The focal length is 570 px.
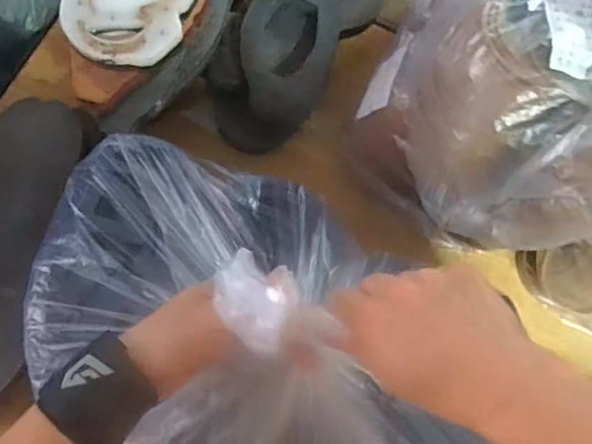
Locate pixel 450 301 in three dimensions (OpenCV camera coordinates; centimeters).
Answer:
(7.5, 4.0, 28.9)

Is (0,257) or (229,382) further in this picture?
(0,257)

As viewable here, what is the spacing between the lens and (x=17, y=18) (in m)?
0.613

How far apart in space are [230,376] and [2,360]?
0.225 meters

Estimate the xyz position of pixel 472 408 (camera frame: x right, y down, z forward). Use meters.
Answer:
(0.081, 0.088, 0.271)

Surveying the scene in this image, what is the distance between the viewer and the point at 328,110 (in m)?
0.632

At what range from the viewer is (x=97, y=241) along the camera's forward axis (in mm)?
408

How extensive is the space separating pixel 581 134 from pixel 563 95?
2.8 cm

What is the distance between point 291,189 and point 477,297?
193 mm

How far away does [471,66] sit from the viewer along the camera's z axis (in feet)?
1.295

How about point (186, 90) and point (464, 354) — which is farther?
point (186, 90)

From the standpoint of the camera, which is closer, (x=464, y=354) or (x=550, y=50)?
(x=464, y=354)

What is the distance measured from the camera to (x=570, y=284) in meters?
0.531

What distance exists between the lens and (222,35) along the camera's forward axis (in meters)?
0.571

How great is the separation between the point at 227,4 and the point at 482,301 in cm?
40.1

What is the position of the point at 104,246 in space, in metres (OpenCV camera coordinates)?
(-0.144, 0.019, 0.409)

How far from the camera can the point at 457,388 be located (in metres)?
0.275

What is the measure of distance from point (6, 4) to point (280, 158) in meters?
0.354

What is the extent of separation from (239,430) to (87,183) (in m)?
0.216

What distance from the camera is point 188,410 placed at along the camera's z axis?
38.1 cm

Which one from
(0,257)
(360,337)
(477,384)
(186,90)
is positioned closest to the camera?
(477,384)

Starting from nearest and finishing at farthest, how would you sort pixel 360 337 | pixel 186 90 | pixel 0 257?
pixel 360 337, pixel 0 257, pixel 186 90

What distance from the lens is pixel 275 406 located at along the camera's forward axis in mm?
368
